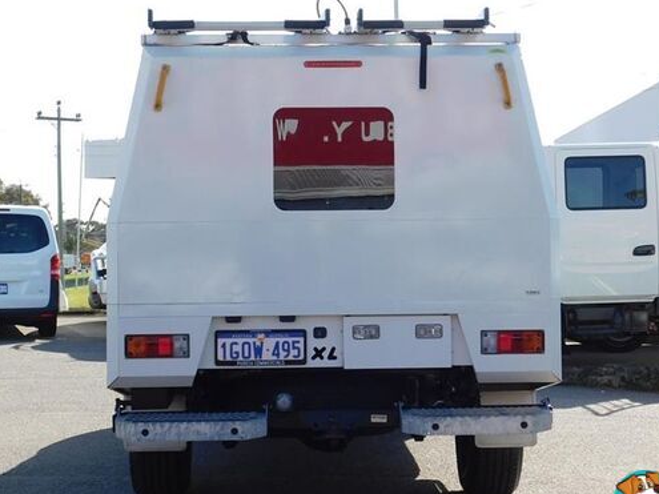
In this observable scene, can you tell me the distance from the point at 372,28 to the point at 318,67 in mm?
372

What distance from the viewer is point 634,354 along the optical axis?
13146mm

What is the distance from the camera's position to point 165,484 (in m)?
5.86

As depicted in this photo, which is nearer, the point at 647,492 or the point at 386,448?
the point at 647,492

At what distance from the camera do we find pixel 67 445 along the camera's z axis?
25.4 ft

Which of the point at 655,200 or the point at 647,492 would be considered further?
the point at 655,200

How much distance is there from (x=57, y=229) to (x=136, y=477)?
37462 mm

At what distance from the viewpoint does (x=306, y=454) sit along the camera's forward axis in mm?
7432

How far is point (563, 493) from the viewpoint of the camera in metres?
6.23

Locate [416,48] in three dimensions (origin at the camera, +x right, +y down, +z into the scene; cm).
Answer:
(48, -110, 538)

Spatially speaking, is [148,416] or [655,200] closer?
[148,416]

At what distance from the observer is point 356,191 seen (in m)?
5.39

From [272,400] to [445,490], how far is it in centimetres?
153

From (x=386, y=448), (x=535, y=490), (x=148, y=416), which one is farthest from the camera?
(x=386, y=448)

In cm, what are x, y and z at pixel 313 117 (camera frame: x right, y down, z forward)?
(-9, -72, 536)

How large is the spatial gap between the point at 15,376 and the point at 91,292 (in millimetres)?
6748

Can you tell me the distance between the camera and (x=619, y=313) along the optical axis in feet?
38.6

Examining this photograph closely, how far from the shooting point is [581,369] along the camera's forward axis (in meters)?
10.9

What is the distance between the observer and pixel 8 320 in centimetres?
1518

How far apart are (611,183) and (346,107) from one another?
702 centimetres

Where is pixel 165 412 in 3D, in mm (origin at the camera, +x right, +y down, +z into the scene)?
(-922, 929, 5394)

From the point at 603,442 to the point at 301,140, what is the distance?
4019 mm

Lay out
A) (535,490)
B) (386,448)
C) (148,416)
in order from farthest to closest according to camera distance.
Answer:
(386,448) → (535,490) → (148,416)
